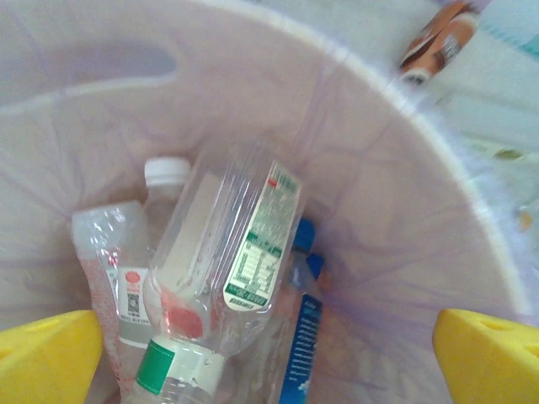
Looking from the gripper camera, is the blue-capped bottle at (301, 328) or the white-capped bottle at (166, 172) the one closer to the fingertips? the blue-capped bottle
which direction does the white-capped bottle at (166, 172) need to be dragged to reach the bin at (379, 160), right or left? right
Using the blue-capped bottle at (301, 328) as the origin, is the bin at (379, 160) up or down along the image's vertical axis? up
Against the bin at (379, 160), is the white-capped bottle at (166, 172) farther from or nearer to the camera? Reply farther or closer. farther
